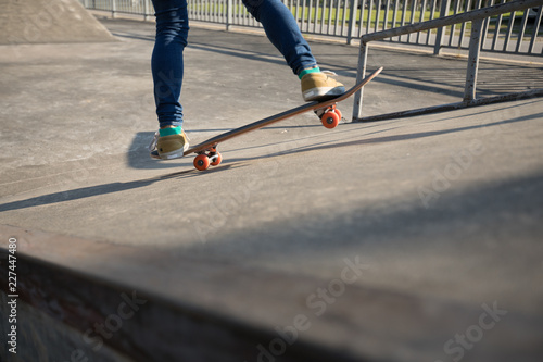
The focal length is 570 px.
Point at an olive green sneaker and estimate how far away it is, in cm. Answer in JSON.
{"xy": [320, 86], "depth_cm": 193.7}
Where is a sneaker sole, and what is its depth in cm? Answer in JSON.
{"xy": [323, 92], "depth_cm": 194.4}
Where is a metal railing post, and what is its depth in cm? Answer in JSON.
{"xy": [472, 60], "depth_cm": 274.8}
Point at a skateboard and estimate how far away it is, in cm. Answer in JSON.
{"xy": [318, 107], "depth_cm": 203.6}
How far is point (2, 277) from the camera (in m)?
1.292
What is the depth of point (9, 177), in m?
2.313
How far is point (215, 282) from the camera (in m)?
1.034
